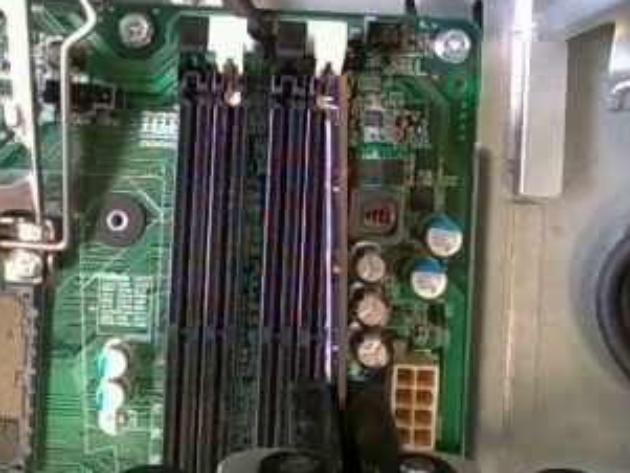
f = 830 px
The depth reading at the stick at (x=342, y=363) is 182 millimeters.
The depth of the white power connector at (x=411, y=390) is 184 millimeters.
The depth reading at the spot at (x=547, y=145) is 195 millimeters.
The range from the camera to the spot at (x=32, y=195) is 178 millimeters.
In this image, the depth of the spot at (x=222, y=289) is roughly 185 millimeters.
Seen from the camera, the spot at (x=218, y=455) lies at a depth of 188 millimeters.
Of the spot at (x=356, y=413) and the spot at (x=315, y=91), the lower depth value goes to the spot at (x=356, y=413).
